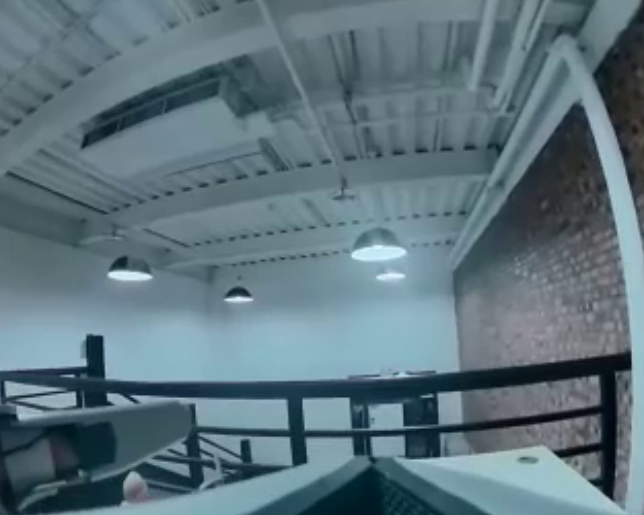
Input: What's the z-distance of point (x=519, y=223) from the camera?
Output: Roughly 246 cm from the viewpoint.
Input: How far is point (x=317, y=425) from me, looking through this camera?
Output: Close to 594 cm.
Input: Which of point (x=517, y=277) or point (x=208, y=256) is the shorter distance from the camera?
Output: It's point (x=517, y=277).
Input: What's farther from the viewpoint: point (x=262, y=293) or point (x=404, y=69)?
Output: The farther one is point (x=262, y=293).
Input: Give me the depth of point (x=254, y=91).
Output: 229 cm, roughly.
